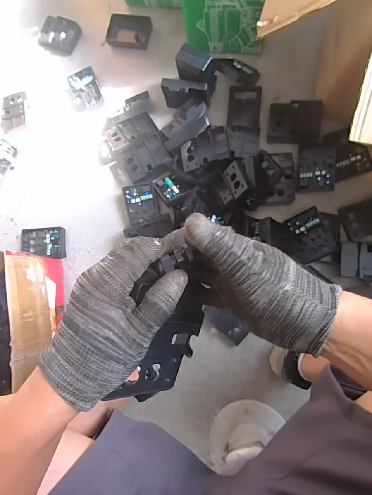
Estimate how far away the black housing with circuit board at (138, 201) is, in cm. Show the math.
Edge pixels: (137, 184), (145, 221)
Physical size ≈ 10.4 cm
Size in pixels = √((145 - 137)² + (221 - 184)²) = 38 px
Focal length ≈ 280 px
Distance from the camera = focal length × physical size / size in pixels = 280 × 10.4 / 38 = 76.6 cm
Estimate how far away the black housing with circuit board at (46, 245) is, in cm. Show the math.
Edge pixels: (21, 243), (65, 243)
Physical size ≈ 13.1 cm
Size in pixels = 65 - 21 = 44 px
Distance from the camera = focal length × physical size / size in pixels = 280 × 13.1 / 44 = 83.4 cm
